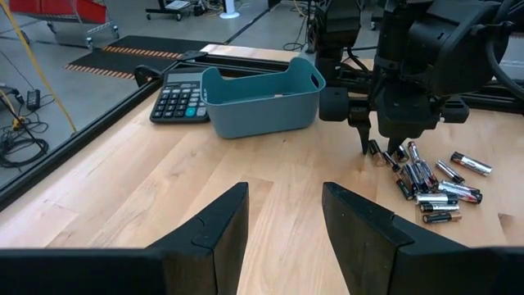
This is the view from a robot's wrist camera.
The arm brings its fingertips to the slim dark cylindrical battery at x=444, y=216 by translating the gripper 210 mm to the right, 130 mm down and 178 mm forward.
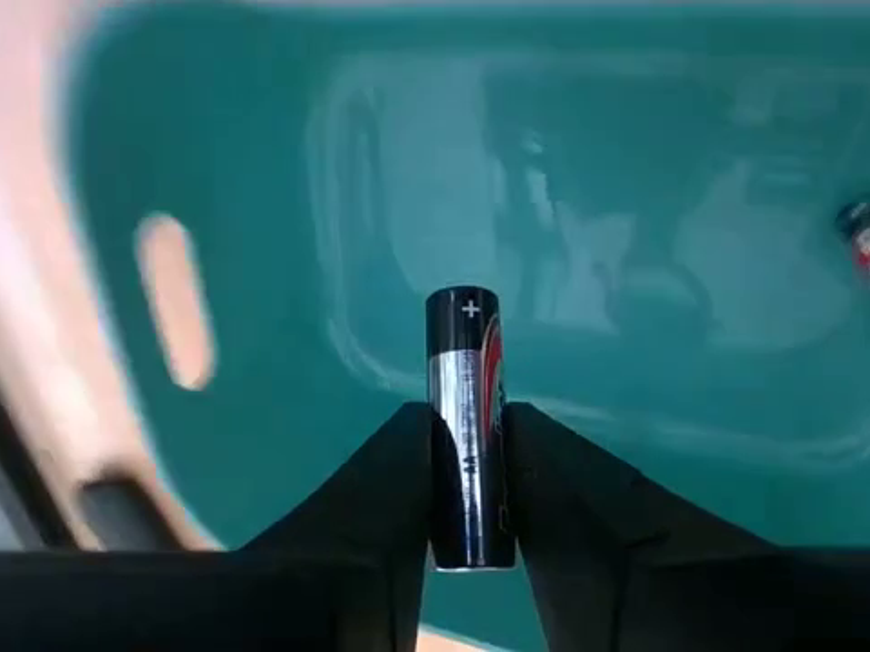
The arm brings its fingertips to the slim dark cylindrical battery at x=472, y=535 by translating the gripper 2 mm to the left, 3 mm down and 24 mm back.
